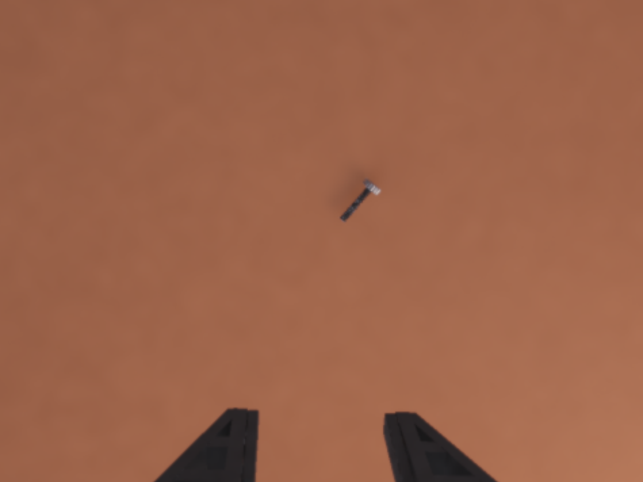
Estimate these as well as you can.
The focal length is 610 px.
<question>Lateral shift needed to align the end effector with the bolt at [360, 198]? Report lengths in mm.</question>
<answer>Should be 30mm to the right.</answer>
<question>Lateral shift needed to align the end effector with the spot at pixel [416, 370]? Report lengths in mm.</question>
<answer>Should be 67mm to the right.</answer>
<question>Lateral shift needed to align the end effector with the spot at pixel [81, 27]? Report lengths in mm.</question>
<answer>Should be 100mm to the left.</answer>
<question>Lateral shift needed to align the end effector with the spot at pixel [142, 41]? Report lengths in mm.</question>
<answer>Should be 72mm to the left.</answer>
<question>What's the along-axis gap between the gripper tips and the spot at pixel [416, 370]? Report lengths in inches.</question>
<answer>Still 7.7in.</answer>
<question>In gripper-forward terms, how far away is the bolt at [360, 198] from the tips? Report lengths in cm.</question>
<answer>Roughly 18.9cm ahead of the tips.</answer>
